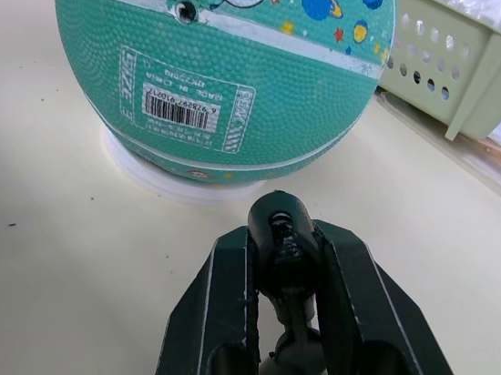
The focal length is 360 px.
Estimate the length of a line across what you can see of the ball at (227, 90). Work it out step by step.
True size ~ 12.8 cm
Endpoints: (83, 90), (373, 90)
Size in the image = 373 - 83 = 290 px
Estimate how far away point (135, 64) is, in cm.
12.3
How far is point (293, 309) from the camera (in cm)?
8.4
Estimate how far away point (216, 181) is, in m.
0.188
